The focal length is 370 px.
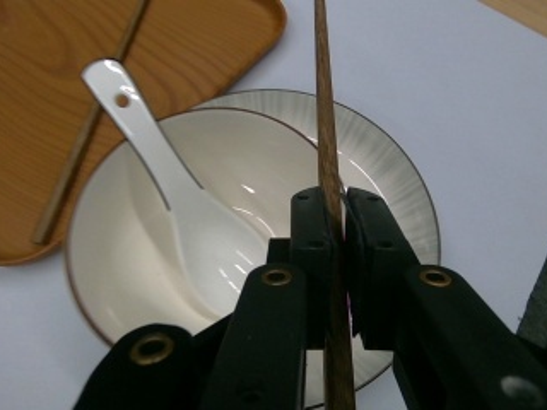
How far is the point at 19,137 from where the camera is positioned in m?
0.247

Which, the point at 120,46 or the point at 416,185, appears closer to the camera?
the point at 416,185

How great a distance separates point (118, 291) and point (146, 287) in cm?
1.9

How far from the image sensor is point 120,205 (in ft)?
0.556

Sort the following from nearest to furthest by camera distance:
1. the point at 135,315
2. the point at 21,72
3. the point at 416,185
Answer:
1. the point at 135,315
2. the point at 416,185
3. the point at 21,72

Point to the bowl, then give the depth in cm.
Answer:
[282, 171], 19.0 cm

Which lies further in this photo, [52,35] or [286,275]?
[52,35]

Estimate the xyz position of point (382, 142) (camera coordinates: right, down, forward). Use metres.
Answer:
(0.067, -0.038, 0.223)

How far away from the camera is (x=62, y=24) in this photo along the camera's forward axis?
28.4 centimetres

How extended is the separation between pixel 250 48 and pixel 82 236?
0.193 m

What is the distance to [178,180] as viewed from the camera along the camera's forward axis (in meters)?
0.173

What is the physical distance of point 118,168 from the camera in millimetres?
166

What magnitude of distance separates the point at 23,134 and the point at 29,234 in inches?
2.76

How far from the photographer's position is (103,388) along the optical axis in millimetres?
53

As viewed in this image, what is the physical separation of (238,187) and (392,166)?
0.304ft

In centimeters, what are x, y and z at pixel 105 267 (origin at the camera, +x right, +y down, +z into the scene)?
(-7.1, 2.6, 16.3)

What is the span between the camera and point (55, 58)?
0.891 ft

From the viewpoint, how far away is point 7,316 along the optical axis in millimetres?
207
